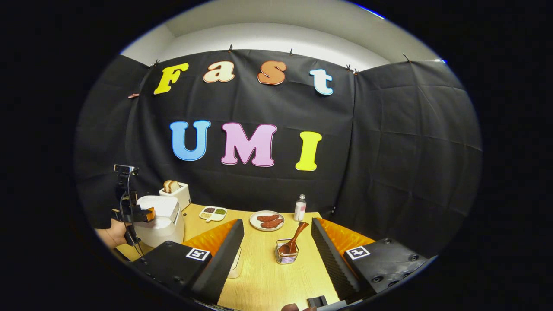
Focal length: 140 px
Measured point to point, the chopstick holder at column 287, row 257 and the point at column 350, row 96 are 1.337m apart.
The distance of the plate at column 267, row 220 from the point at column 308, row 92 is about 1.025m.
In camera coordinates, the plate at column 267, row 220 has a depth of 0.725m.
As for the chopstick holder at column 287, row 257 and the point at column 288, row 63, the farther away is the point at column 288, row 63.
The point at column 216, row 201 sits 0.913m from the camera.
